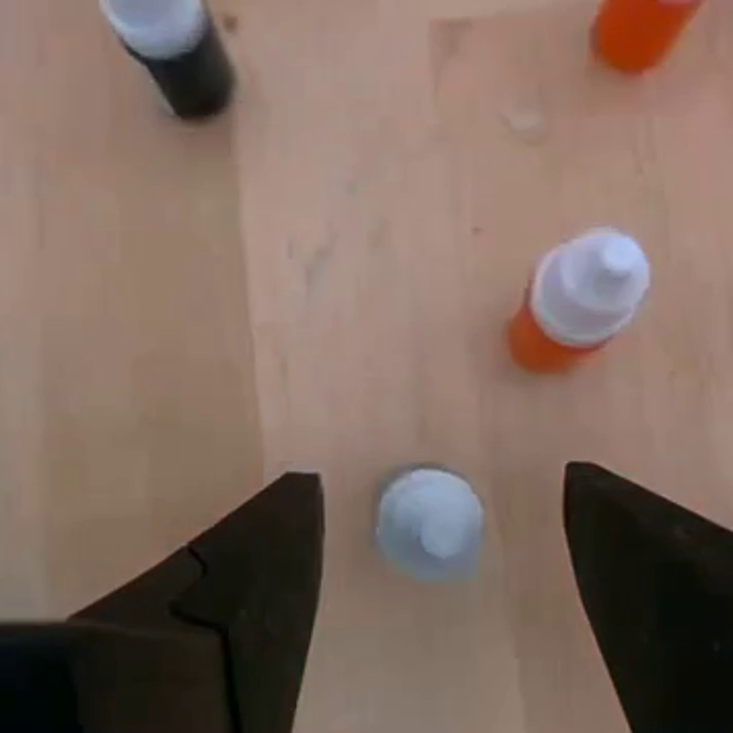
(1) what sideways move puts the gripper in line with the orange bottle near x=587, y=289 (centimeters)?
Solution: 2.1 cm to the right.
